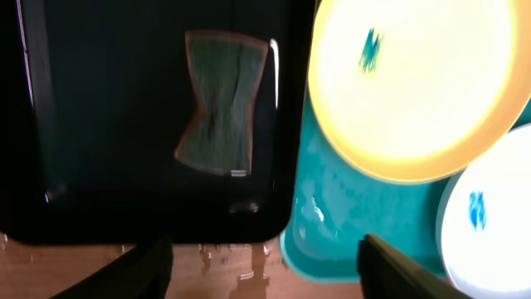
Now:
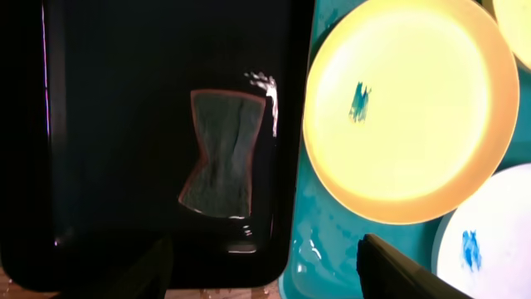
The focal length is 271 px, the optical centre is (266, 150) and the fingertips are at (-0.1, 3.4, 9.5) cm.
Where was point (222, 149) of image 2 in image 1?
[220, 99]
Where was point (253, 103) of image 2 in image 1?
[254, 47]
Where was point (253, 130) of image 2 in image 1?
[254, 79]
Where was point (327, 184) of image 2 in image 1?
[333, 141]
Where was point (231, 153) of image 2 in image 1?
[231, 103]
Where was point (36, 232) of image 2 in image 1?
[26, 189]
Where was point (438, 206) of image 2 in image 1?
[448, 165]
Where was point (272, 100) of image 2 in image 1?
[275, 44]
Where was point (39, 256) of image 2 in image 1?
[32, 213]
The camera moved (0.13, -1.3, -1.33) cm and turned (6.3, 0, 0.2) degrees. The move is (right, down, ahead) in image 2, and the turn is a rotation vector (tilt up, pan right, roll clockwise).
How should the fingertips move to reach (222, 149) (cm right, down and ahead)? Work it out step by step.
Same point in image 1: (220, 99)
Lens distortion: small
Without the rotation = (220, 99) rotated by (-6.3, 0, -0.2) degrees = (221, 130)
Parallax in y = 130 − 149 = -19 px
Pixels from centre = 130 − 150 = -20 px
Depth = (focal length × move down − pixels from centre × move ahead) ÷ parallax = (271 × (-1.3) − (-20) × (-1.33)) ÷ (-19) = (-352.3 − 26.6) ÷ (-19) = -378.9 ÷ (-19) = 19.9 cm
Right of the camera = (x − centre x) × depth ÷ focal length = (222 − 266) × 19.9 ÷ 271 = -3.2 cm
Down from the camera = (y − centre y) × depth ÷ focal length = (149 − 150) × 19.9 ÷ 271 = -0.1 cm
Offset = (right, down, depth) − fingertips = (-3.2, -0.1, 19.9) − (-0.1, 3.4, 9.5) = (-3.1, -3.5, 10.4) cm
Would closing now pinch that exact spot? no
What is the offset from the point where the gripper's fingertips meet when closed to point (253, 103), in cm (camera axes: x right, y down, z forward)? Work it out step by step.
Same point in image 1: (254, 47)
Lens distortion: small
Without the rotation = (254, 47) rotated by (-6.3, 0, -0.2) degrees = (254, 80)
Parallax in y = 80 − 103 = -23 px
Pixels from centre = 80 − 150 = -70 px
Depth = (focal length × move down − pixels from centre × move ahead) ÷ parallax = (271 × (-1.3) − (-70) × (-1.33)) ÷ (-23) = (-352.3 − 93.1) ÷ (-23) = -445.4 ÷ (-23) = 19.4 cm
Right of the camera = (x − centre x) × depth ÷ focal length = (253 − 266) × 19.4 ÷ 271 = -0.9 cm
Down from the camera = (y − centre y) × depth ÷ focal length = (103 − 150) × 19.4 ÷ 271 = -3.4 cm
Offset = (right, down, depth) − fingertips = (-0.9, -3.4, 19.4) − (-0.1, 3.4, 9.5) = (-0.8, -6.8, 9.9) cm
Would closing now pinch that exact spot? no
